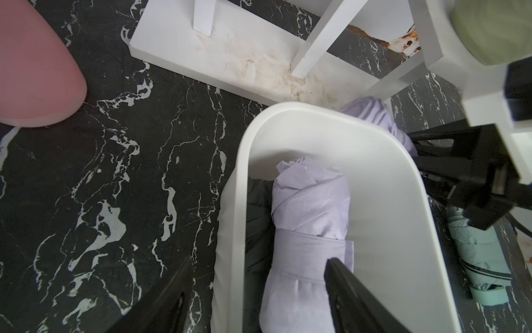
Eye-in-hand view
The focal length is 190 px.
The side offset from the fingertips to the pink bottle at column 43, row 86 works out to 17.8 cm left.
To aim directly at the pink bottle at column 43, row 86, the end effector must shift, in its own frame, up.
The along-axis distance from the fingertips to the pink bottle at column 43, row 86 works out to 9.9 cm.
